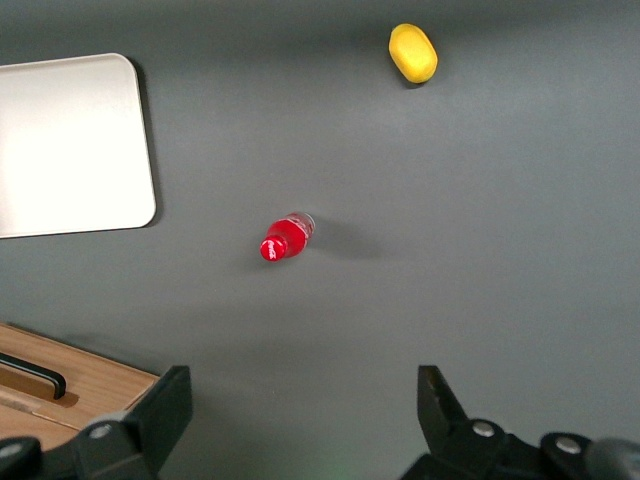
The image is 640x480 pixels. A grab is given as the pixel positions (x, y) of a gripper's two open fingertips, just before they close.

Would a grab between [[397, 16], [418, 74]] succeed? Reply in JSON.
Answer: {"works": false, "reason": "finger_hits_object"}

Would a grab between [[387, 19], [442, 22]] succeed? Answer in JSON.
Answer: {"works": false, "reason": "slips"}

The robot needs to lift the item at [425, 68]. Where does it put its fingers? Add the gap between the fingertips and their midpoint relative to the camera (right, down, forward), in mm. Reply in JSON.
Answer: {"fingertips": [[389, 71], [432, 40]], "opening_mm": 73, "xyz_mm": [124, -266, 552]}

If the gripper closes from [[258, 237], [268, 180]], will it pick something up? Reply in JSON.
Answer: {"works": false, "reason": "finger_hits_object"}

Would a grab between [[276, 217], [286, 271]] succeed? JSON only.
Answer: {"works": true}

